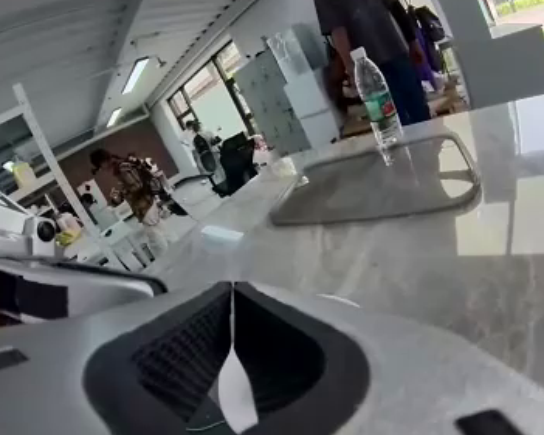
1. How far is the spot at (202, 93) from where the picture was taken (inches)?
176.9 in
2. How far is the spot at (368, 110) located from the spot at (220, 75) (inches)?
181.4 in
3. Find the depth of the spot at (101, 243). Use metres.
1.131 m
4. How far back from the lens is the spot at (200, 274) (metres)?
0.414 m
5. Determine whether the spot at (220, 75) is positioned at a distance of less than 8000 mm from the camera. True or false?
true
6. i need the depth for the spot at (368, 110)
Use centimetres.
48.6 cm
